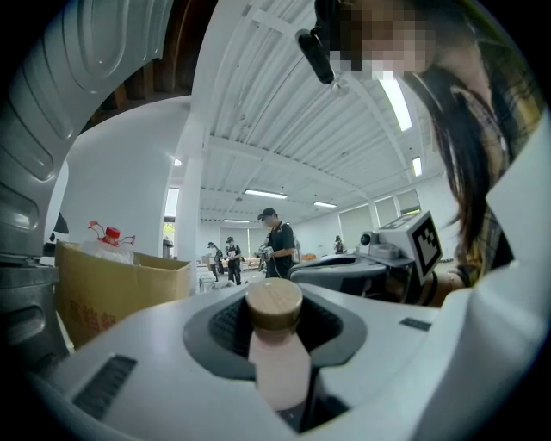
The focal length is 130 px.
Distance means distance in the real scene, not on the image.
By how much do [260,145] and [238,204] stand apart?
250.6 centimetres

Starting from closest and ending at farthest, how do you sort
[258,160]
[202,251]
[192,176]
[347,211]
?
1. [192,176]
2. [258,160]
3. [202,251]
4. [347,211]

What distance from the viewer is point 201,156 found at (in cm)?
177.3

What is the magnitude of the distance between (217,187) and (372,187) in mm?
4975

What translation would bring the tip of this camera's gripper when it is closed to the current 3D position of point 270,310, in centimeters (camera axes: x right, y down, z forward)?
(-1.1, 0.1, -3.9)

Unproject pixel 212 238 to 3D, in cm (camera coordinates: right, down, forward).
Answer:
(-219.5, 58.7, 425.6)

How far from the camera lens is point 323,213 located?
534.8cm

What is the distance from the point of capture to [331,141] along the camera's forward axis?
6.705 ft

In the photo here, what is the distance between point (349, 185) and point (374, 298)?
4491mm

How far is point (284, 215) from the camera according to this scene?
17.798 feet

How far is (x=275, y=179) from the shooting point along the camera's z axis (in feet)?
10.631

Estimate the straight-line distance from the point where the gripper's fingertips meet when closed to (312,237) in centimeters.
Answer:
572.6

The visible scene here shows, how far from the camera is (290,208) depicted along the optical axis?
4973 millimetres

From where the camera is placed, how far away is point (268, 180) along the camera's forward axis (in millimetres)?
3235

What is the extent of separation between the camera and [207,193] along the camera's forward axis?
342.9 centimetres

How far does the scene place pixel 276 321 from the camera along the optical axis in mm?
70

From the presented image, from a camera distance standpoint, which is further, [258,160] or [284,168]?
[284,168]

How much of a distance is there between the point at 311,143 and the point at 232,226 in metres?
3.662

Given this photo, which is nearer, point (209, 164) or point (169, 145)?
point (169, 145)

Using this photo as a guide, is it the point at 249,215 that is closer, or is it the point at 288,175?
the point at 288,175

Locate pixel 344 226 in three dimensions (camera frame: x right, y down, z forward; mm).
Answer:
(2785, 190, 4840)

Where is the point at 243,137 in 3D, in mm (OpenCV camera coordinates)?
(-514, -1353, 1847)

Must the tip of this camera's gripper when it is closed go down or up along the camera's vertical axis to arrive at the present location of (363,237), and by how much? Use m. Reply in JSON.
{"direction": "up", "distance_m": 0.029}

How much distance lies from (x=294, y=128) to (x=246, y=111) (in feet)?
2.505

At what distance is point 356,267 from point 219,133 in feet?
7.574

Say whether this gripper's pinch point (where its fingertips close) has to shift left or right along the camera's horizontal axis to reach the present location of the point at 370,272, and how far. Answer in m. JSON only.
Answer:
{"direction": "right", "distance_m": 0.092}

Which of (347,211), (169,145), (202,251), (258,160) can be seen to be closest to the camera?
(169,145)
